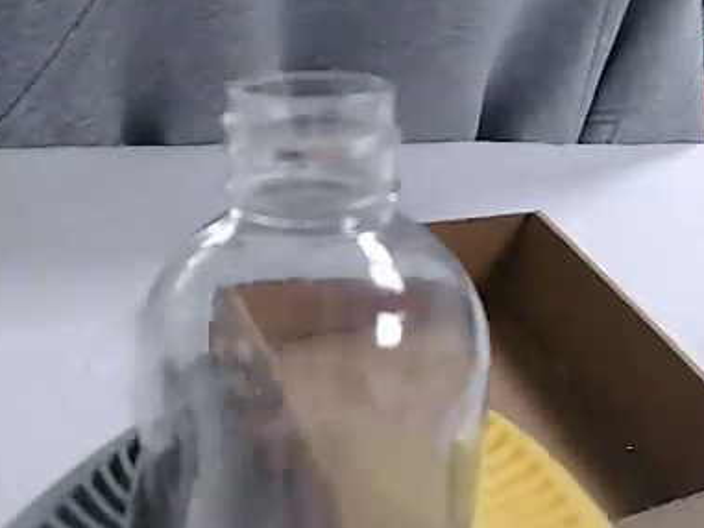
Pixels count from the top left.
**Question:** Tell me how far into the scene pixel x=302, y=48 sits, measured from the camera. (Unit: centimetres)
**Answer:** 46.2 centimetres

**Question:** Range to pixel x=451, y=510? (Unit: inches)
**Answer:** 3.9 inches

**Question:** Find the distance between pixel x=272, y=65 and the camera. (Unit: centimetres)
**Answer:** 46.1 centimetres

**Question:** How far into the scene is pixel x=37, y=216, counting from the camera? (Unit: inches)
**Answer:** 16.4 inches

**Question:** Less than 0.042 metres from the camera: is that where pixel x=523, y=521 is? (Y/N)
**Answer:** N

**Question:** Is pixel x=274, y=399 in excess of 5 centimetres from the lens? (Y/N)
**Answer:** Y

